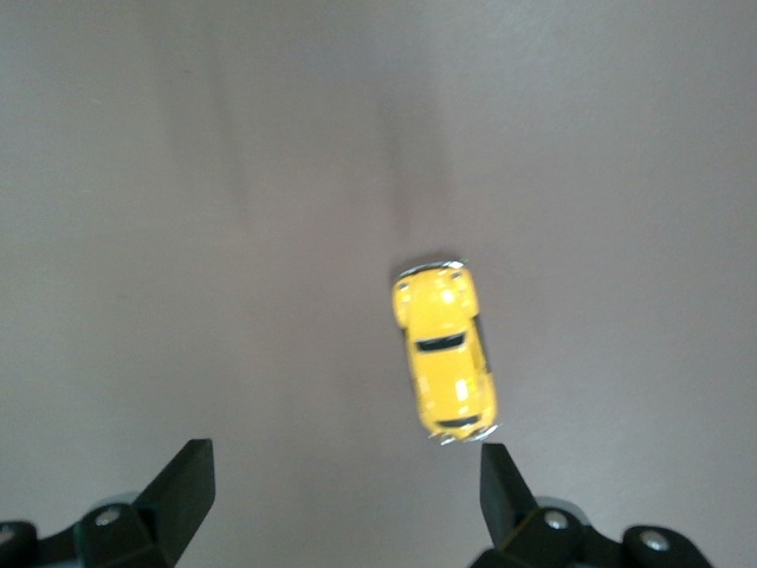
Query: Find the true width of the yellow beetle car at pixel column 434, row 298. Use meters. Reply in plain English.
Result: From the image, the width of the yellow beetle car at pixel column 434, row 298 is estimated at 0.043 m.
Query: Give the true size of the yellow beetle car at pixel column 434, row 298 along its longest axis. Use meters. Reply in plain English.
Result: In real life, the yellow beetle car at pixel column 434, row 298 is about 0.106 m long.
